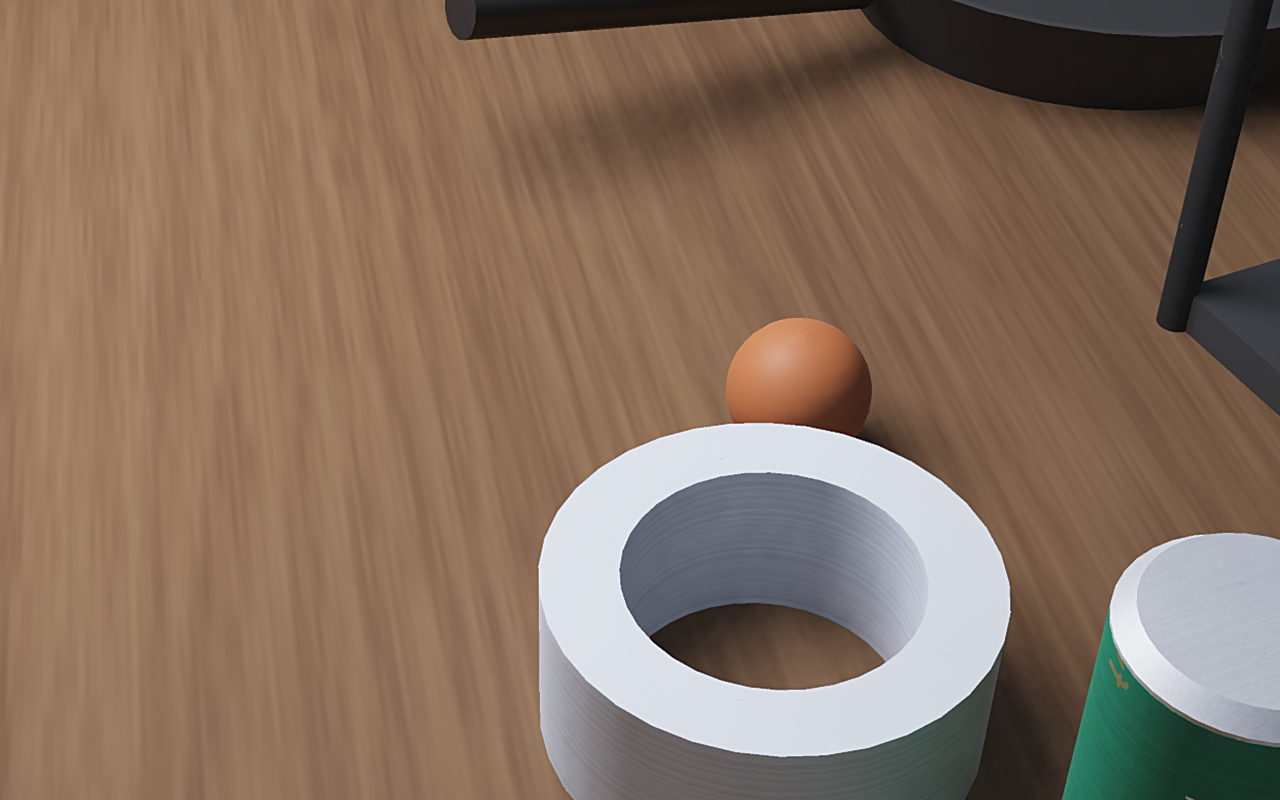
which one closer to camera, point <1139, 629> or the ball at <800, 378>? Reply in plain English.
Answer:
Point <1139, 629> is closer to the camera.
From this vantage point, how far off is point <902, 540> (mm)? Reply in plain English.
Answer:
It's roughly 513 millimetres from the lens.
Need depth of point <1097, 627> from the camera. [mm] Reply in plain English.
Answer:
Its depth is about 553 millimetres.
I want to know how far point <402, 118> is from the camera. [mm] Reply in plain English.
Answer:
Approximately 745 millimetres.
